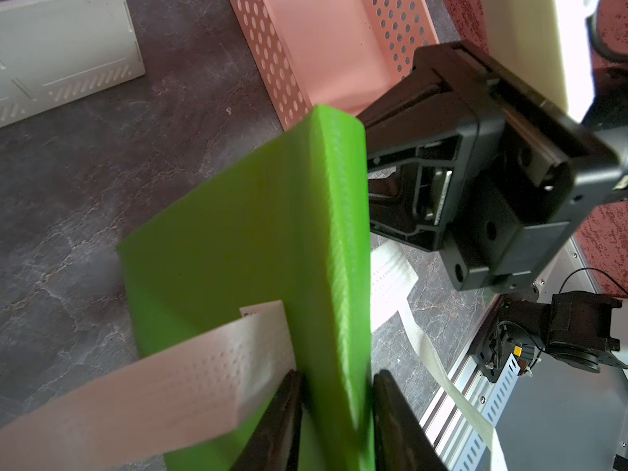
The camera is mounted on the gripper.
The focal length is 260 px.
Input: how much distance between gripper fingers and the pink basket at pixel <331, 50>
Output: Approximately 14.6 inches.
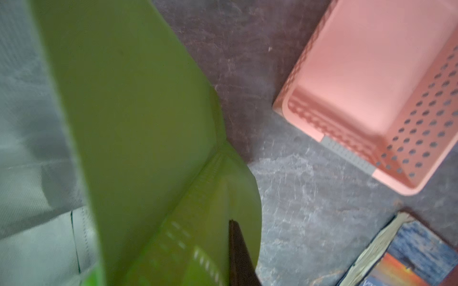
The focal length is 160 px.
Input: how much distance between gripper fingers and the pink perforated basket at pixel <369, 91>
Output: Approximately 12.6 inches.
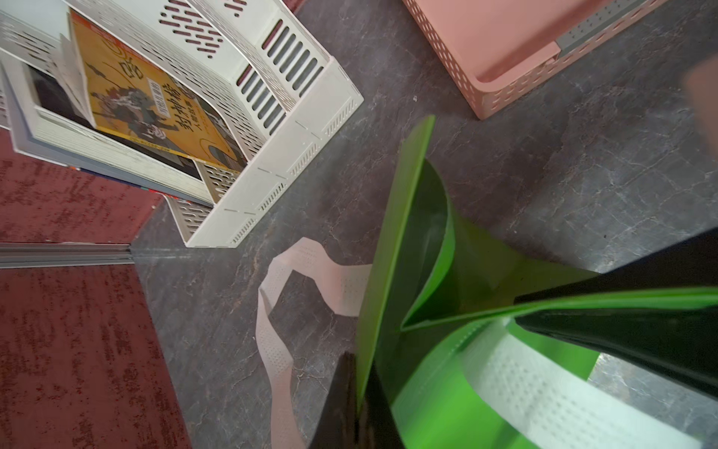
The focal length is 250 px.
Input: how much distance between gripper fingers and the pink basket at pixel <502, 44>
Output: Approximately 14.3 inches.
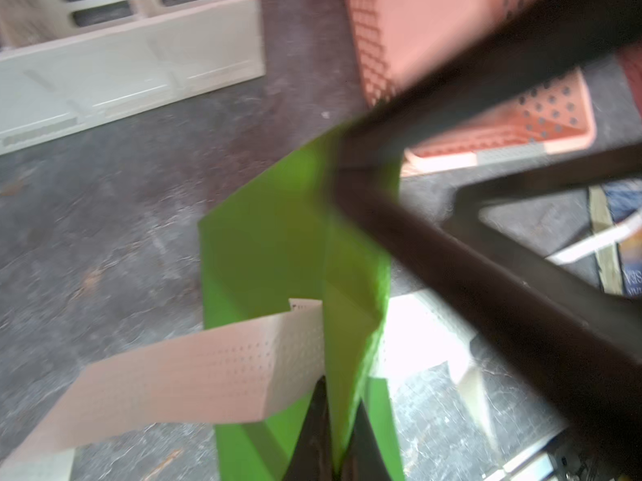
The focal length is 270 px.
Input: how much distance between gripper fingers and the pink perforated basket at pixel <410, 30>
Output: Approximately 14.7 inches.
